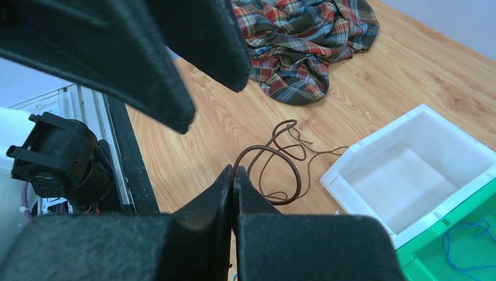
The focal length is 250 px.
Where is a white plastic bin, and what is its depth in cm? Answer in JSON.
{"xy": [409, 172], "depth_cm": 38.1}
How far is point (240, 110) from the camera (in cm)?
48.7
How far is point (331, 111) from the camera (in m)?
0.467
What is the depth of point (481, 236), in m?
0.321
